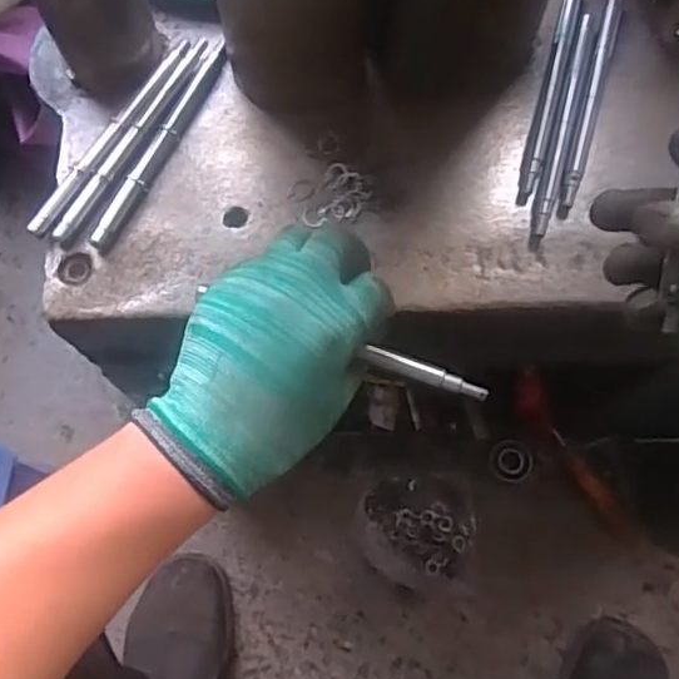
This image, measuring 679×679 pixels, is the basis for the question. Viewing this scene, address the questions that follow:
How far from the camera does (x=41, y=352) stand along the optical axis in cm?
85.1

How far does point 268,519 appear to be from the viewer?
0.810 m

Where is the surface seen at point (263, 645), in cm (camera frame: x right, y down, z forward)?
(-8.1, 32.4, 77.3)

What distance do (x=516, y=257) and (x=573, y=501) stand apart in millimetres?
457

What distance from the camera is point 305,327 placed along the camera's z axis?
33.0 cm

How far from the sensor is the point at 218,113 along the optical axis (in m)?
0.456

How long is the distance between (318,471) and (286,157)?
17.79 inches

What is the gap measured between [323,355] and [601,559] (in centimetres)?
59.0

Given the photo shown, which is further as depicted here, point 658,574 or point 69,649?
point 658,574

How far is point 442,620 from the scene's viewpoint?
0.774m

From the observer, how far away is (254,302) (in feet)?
1.111

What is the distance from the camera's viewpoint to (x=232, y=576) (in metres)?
0.792

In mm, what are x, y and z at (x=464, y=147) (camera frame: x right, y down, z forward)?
(79, -123, 452)

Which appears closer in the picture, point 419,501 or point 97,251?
point 97,251

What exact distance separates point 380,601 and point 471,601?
9.7 centimetres

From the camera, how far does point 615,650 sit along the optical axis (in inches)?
28.69

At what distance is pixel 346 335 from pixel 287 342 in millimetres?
28

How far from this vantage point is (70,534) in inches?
12.61

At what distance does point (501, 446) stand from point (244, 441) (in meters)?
0.534

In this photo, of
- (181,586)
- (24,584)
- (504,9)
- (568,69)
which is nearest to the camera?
(24,584)

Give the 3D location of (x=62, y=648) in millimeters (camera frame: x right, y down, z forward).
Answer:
(-123, 136, 317)

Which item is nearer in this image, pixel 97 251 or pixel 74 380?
pixel 97 251

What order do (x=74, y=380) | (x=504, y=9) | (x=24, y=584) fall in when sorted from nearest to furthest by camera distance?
(x=24, y=584) → (x=504, y=9) → (x=74, y=380)
